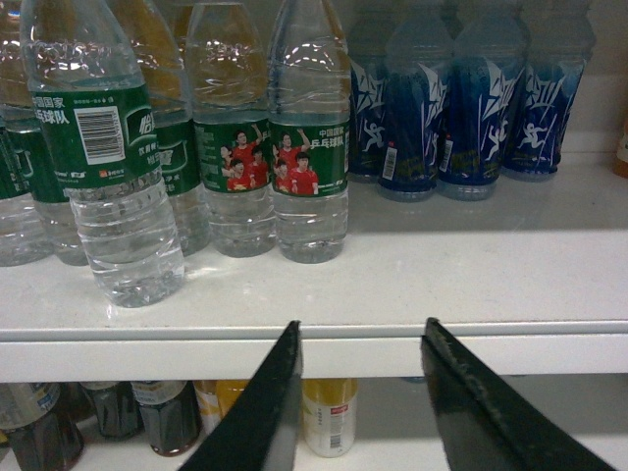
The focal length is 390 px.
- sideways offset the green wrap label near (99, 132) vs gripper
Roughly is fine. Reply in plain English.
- Just about 13 centimeters to the left.
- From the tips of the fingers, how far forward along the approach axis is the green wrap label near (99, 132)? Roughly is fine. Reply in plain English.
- 14 centimeters more.
